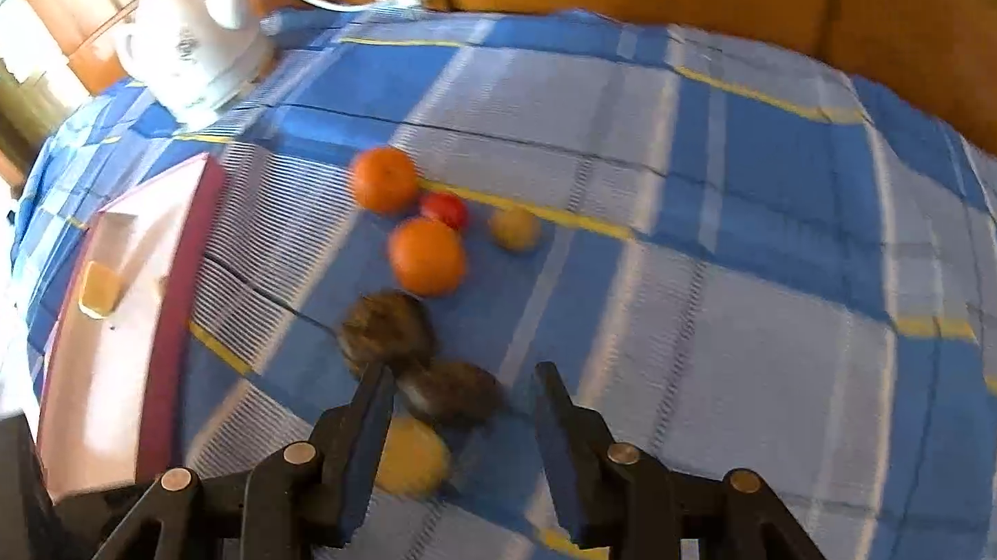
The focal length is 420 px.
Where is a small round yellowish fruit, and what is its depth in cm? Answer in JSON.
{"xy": [516, 230], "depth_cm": 21.6}
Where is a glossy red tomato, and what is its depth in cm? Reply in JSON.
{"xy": [440, 206], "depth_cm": 22.7}
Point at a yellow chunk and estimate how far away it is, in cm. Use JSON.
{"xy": [413, 466], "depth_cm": 15.6}
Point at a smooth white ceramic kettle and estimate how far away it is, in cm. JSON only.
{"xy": [195, 44], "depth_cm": 32.4}
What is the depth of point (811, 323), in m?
0.161
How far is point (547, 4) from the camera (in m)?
0.355
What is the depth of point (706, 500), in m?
0.065
